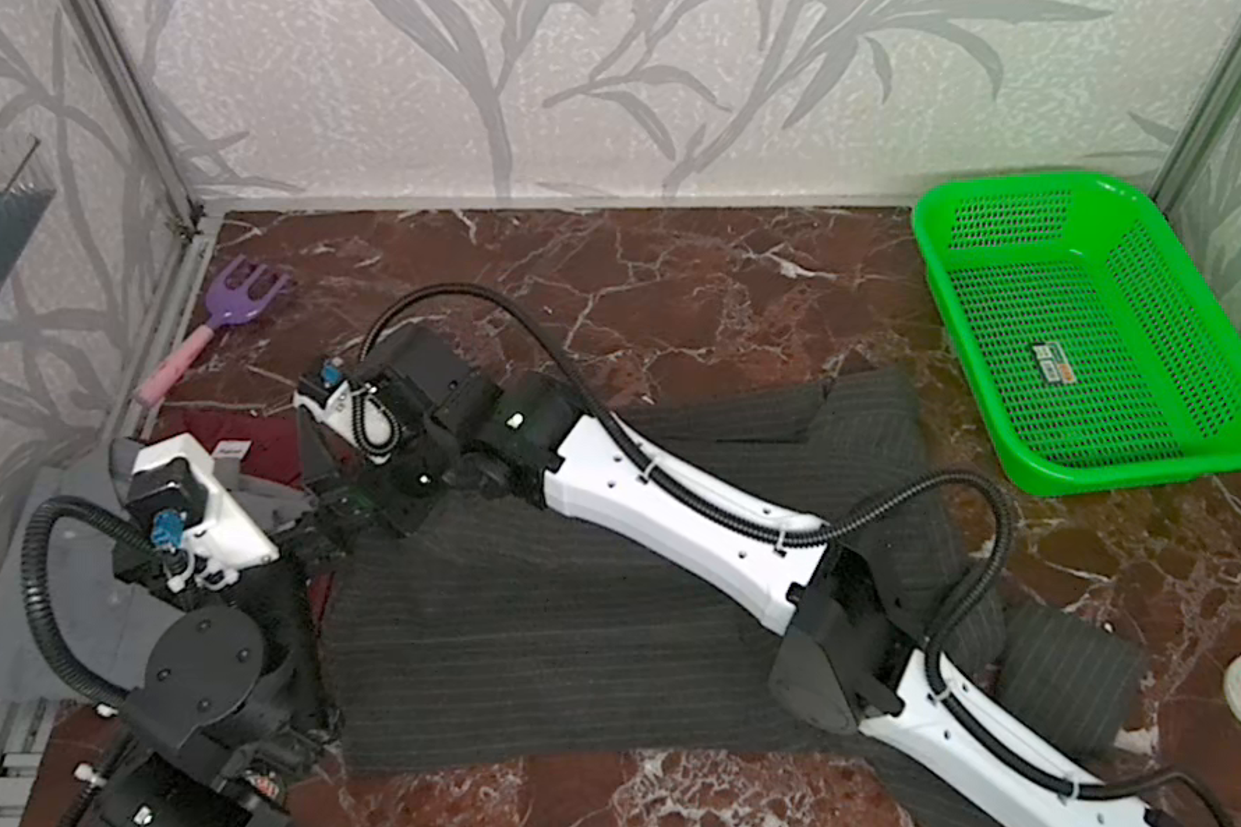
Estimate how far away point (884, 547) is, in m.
0.648
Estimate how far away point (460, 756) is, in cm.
83.6
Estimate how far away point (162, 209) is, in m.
1.248
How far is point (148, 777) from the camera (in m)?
0.538
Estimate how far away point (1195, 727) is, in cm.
86.2
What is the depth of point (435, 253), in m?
1.212
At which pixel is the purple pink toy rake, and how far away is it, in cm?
(233, 301), 114.7 cm
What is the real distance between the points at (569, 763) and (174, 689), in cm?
43.3
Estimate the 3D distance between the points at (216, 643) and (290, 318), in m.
0.683
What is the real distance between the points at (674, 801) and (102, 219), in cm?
83.6
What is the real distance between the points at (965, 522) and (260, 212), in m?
0.880
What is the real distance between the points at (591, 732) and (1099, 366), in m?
0.649
